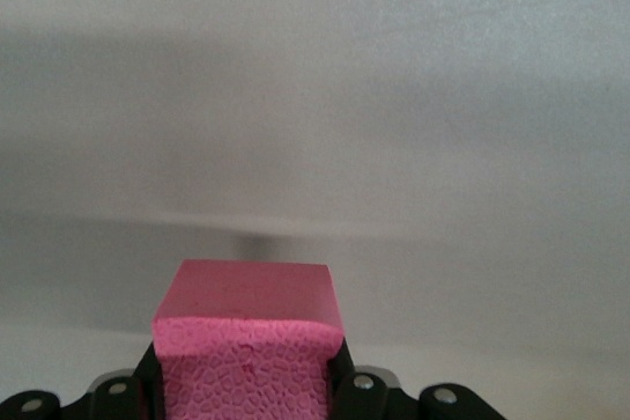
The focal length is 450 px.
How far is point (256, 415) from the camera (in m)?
0.132
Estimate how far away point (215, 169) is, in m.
0.210
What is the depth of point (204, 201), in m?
0.215
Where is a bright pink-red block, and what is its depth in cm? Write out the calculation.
Location: (247, 333)
Endpoints: (158, 358), (330, 358)
Size in pixels = 330 - 158 = 172 px
Real size ≈ 5.0 cm
Depth = focal length × real size / size in pixels = 450 × 5.0 / 172 = 13.1 cm
